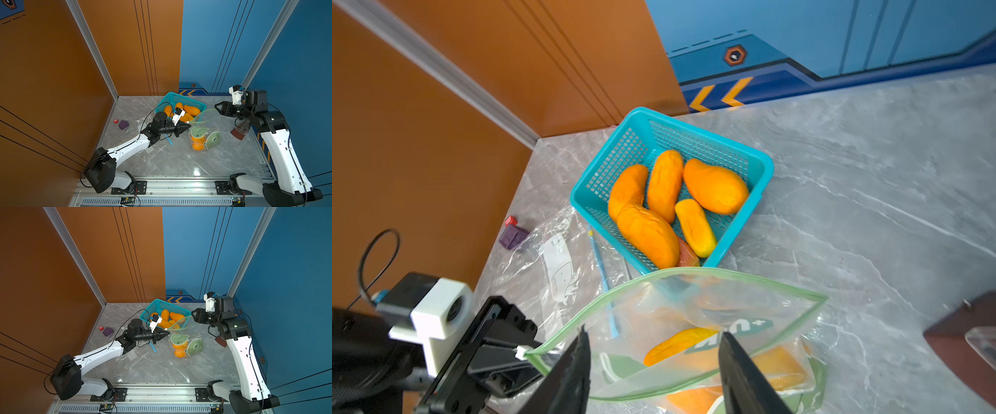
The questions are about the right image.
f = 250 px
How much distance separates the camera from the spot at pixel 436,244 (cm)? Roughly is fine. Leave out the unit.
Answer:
65
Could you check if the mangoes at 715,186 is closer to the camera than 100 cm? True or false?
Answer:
True.
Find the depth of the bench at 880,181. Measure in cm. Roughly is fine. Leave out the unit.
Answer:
42
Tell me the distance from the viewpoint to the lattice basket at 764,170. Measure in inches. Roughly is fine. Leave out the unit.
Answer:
15
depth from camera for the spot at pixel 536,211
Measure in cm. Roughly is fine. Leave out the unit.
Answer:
73
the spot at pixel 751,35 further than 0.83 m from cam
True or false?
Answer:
False.
